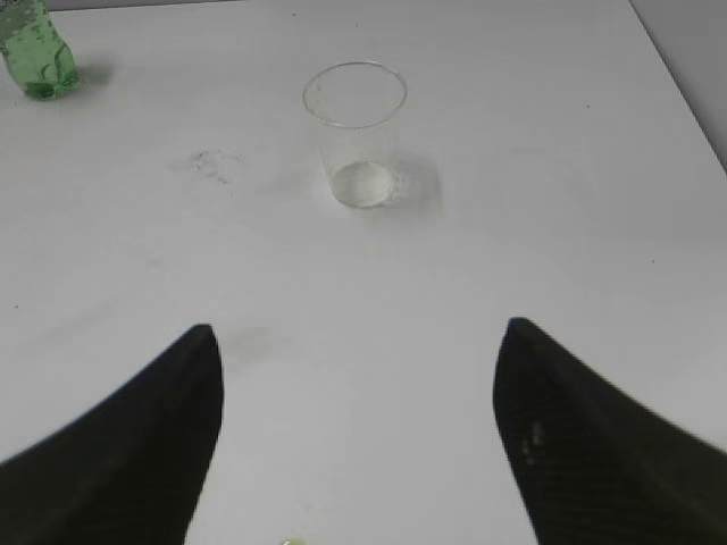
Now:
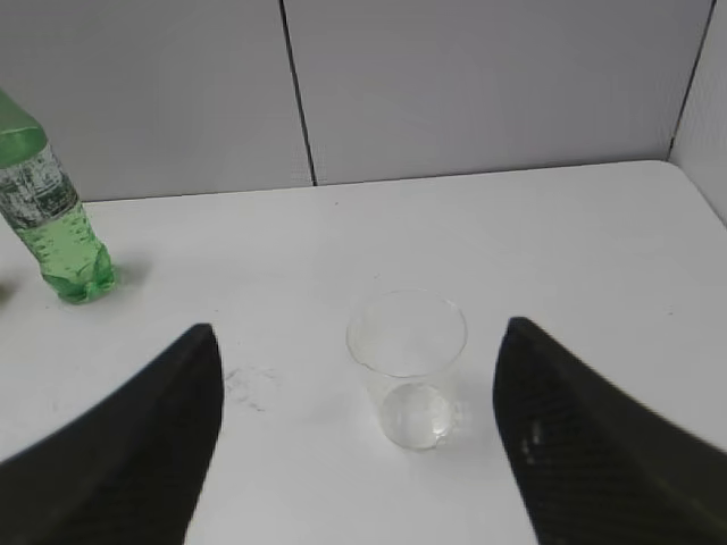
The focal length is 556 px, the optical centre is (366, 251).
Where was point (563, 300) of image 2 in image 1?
[500, 97]
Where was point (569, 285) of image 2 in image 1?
[507, 85]
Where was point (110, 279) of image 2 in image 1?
[75, 79]
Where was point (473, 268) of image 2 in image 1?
[422, 72]
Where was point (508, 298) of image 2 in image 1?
[451, 96]
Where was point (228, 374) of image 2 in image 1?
[198, 154]
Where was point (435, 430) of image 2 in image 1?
[380, 194]
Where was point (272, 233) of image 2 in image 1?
[231, 42]
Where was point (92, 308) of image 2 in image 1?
[59, 106]
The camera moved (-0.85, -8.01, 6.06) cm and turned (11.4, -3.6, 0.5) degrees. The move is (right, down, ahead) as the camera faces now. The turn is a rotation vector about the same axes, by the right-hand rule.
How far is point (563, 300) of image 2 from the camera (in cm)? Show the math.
Match in image 1: (500, 97)
Lens distortion: small
Without the rotation = (500, 97) rotated by (-11.4, 3.6, -0.5) degrees = (531, 208)
Parallax in y = 208 − 300 = -92 px
Pixels from centre = 208 − 251 = -43 px
Depth = (focal length × move down − pixels from centre × move ahead) ÷ parallax = (556 × (-8.01) − (-43) × 6.06) ÷ (-92) = (-4453.56 − (-260.58)) ÷ (-92) = -4192.98 ÷ (-92) = 45.6 cm
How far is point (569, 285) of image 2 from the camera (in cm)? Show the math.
Match in image 1: (507, 85)
Lens distortion: small
Without the rotation = (507, 85) rotated by (-11.4, 3.6, -0.5) degrees = (538, 197)
Parallax in y = 197 − 285 = -88 px
Pixels from centre = 197 − 251 = -54 px
Depth = (focal length × move down − pixels from centre × move ahead) ÷ parallax = (556 × (-8.01) − (-54) × 6.06) ÷ (-88) = (-4453.56 − (-327.24)) ÷ (-88) = -4126.32 ÷ (-88) = 46.9 cm
